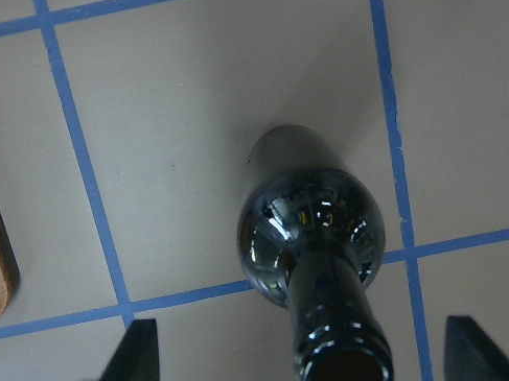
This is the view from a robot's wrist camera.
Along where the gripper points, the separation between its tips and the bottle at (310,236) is 2.0 in.
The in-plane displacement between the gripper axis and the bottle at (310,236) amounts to 0.3 in right and 0.7 in up.
